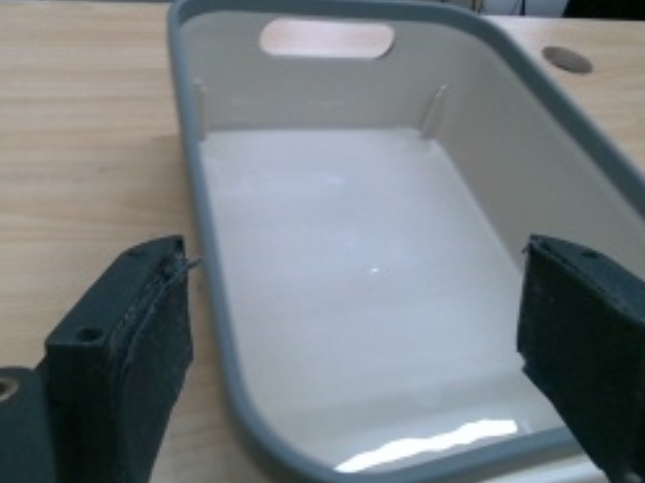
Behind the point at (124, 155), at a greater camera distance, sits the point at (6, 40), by 5.9cm.
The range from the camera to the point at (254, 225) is 30.9cm.
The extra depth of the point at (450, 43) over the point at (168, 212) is 4.9cm.
